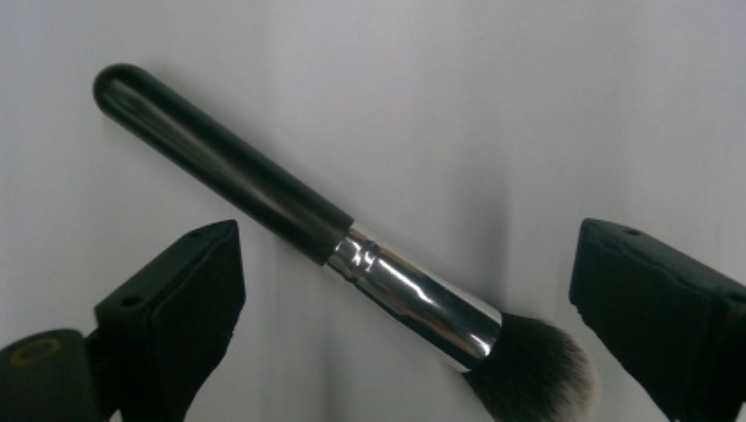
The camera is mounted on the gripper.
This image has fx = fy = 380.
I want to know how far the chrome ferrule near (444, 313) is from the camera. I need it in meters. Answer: approx. 0.106 m
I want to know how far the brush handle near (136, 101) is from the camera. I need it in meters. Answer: approx. 0.105 m
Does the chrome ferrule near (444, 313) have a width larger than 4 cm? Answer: no
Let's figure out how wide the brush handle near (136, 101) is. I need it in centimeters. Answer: approx. 1.6 cm
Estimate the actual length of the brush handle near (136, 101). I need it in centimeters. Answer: approx. 8.1 cm
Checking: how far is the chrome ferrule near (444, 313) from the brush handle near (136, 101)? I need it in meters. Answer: approx. 0.104 m
